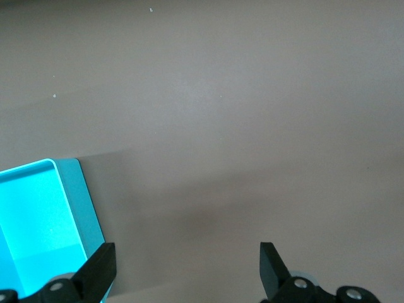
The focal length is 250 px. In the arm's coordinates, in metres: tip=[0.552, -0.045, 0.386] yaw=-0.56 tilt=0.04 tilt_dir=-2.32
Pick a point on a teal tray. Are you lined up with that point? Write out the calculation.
Teal tray: pixel (69, 189)
Going straight down, the gripper lands at: (200, 159)
Gap right in the picture ≈ -0.258 m
Gap up in the picture ≈ -0.041 m
Picture right, in the arm's axes = (cos(yaw), sin(yaw)) = (cos(-0.56), sin(-0.56)) = (0.847, -0.531)
Picture up, in the arm's axes = (-sin(yaw), cos(yaw)) = (0.531, 0.847)
Move = gap right × picture right + gap up × picture up = -0.258 × (0.847, -0.531) + (-0.041) × (0.531, 0.847) = (-0.240, 0.102) m
Goal = tip + move = (0.552, -0.045) + (-0.240, 0.102) = (0.312, 0.057) m
Distance to move = √((-0.240)² + 0.102²) = 0.261 m
Lined up (within 0.02 m)? 0.261 ≥ 0.02, so no
